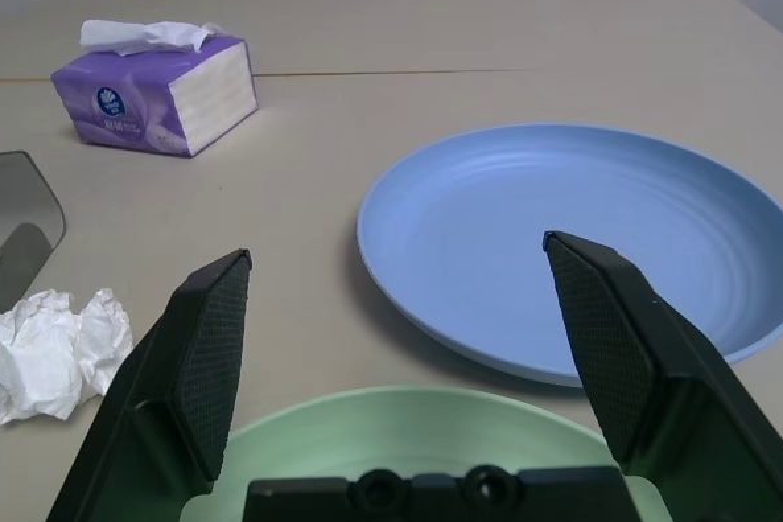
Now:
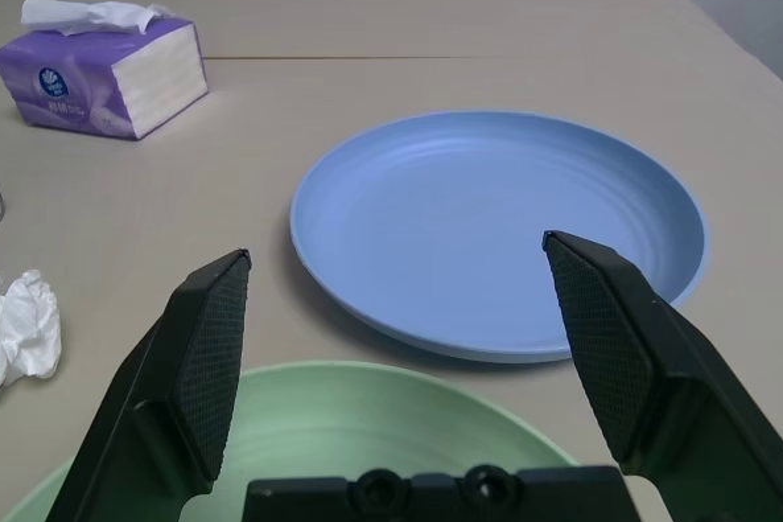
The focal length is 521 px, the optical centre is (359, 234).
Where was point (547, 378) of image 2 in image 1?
hidden
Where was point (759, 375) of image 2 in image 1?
out of view
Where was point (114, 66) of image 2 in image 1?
[171, 85]
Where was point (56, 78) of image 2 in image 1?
[113, 97]
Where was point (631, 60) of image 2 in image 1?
[691, 69]
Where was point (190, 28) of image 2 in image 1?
[242, 46]
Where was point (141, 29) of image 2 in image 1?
[196, 48]
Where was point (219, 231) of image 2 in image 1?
[281, 249]
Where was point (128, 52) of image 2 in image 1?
[184, 70]
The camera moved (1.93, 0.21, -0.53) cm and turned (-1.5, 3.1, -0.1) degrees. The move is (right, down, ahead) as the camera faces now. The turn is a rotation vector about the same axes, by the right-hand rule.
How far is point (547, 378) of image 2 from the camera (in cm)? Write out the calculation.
In image 1: hidden, so can't triangulate
Estimated depth ≈ 19.8 cm
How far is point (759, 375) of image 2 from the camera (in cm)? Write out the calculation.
In image 1: out of view, so can't triangulate
Estimated depth ≈ 19.2 cm
